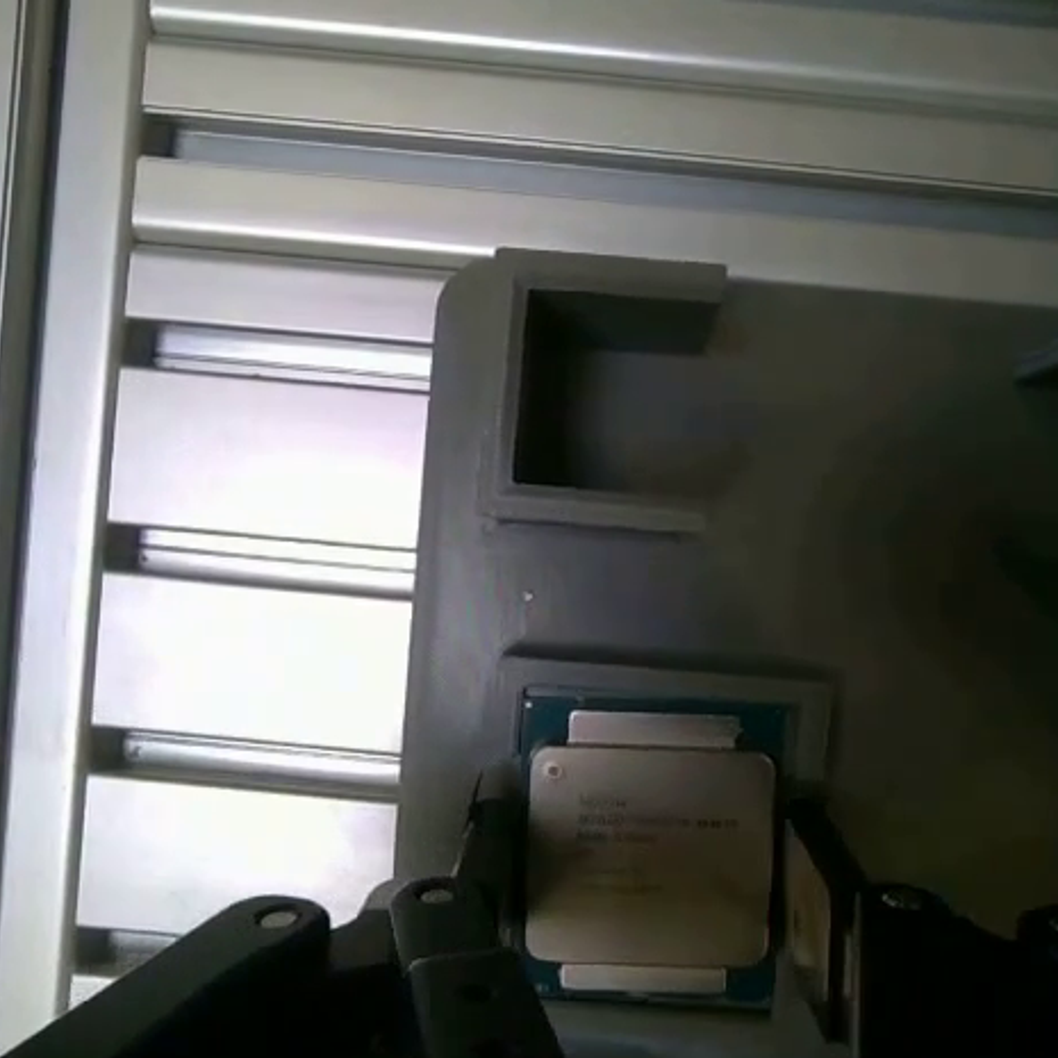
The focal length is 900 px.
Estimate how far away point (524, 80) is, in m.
0.170
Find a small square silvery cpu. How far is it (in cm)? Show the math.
Location: (649, 831)
Edge pixels: (643, 997), (654, 704)
Size in pixels = √((654 − 643)² + (997 − 704)²) = 293 px
Actual size ≈ 5.1 cm
Distance from the camera = focal length × actual size / size in pixels = 900 × 5.1 / 293 = 15.7 cm
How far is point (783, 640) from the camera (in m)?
0.166
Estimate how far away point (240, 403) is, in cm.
17.1
